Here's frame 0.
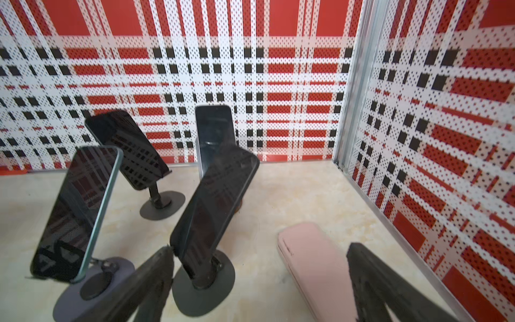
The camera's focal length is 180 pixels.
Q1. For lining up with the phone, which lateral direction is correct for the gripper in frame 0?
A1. left

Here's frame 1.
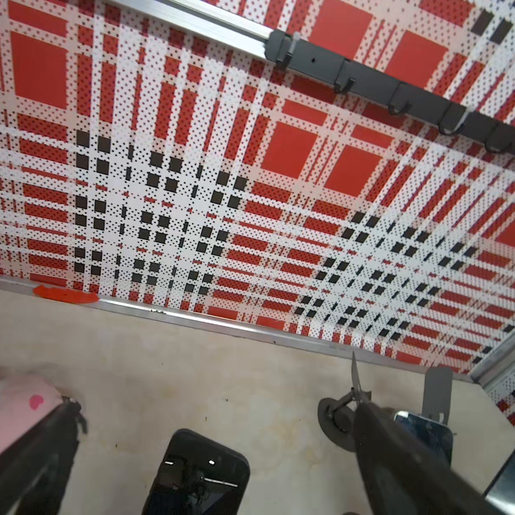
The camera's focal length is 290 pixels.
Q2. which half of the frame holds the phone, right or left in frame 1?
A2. right

